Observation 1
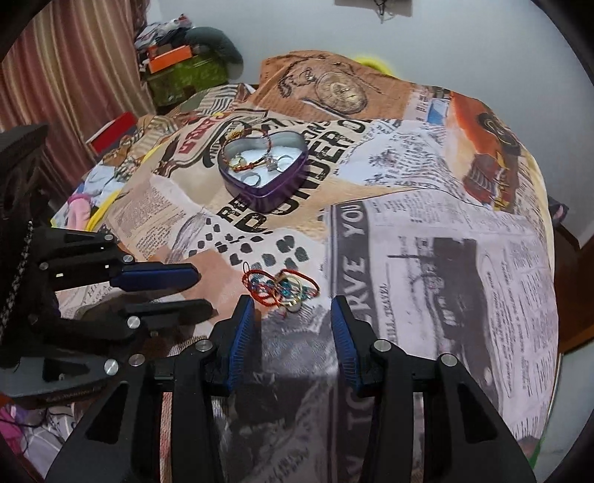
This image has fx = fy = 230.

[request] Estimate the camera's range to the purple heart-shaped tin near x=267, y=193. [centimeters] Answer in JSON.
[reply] {"answer_cm": 20.9}
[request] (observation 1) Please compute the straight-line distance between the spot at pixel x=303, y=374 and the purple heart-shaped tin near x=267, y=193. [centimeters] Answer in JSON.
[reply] {"answer_cm": 15.7}
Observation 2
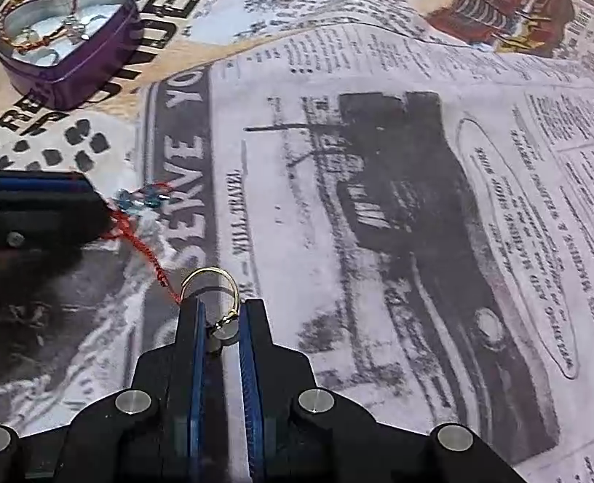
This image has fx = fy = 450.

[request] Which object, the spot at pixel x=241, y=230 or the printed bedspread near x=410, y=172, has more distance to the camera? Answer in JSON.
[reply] {"answer": "printed bedspread near x=410, y=172"}
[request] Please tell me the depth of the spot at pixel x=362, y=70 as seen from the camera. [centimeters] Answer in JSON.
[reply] {"answer_cm": 20.7}
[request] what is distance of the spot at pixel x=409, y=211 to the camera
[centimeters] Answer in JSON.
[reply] {"answer_cm": 17.3}
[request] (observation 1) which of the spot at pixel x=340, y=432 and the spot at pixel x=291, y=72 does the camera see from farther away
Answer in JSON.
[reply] {"answer": "spot at pixel x=291, y=72"}
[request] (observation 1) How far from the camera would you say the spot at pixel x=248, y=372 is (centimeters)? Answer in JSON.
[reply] {"answer_cm": 10.6}
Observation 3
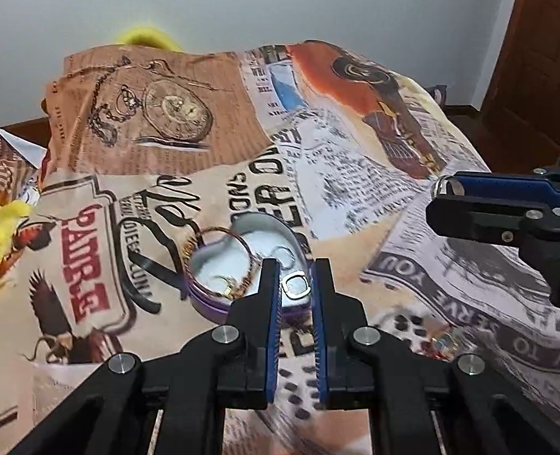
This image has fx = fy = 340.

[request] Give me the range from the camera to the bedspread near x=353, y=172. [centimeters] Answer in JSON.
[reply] {"answer_cm": 39.7}
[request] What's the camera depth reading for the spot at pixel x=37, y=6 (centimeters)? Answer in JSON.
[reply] {"answer_cm": 83.1}
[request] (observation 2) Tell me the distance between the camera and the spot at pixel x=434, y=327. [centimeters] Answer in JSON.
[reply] {"answer_cm": 14.4}
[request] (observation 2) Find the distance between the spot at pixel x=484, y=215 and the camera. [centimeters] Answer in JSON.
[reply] {"answer_cm": 18.4}
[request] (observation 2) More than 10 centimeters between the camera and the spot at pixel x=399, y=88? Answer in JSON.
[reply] {"answer": true}
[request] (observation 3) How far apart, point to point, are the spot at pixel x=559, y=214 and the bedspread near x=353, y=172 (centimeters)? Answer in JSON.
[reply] {"answer_cm": 31.0}
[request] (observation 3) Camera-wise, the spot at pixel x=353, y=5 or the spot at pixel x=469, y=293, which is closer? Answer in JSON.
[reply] {"answer": "spot at pixel x=469, y=293"}
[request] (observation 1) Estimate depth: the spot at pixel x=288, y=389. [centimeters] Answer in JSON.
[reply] {"answer_cm": 10.1}
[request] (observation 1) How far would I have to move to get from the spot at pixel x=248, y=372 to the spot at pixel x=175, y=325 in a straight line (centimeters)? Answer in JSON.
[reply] {"answer_cm": 4.7}
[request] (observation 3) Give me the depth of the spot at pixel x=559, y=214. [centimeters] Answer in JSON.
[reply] {"answer_cm": 9.4}
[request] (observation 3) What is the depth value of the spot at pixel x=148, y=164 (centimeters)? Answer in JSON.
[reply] {"answer_cm": 46.2}
